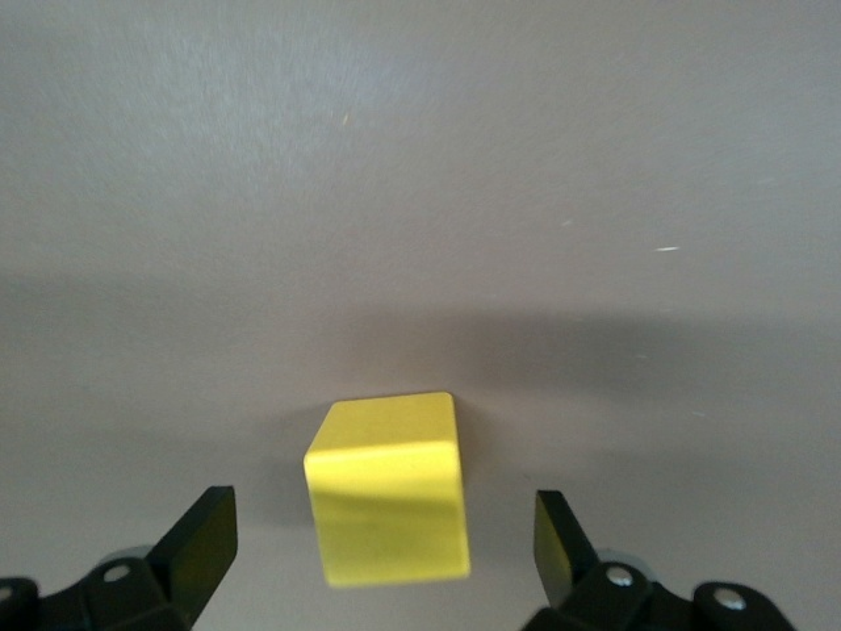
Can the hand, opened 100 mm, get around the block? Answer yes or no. Yes.
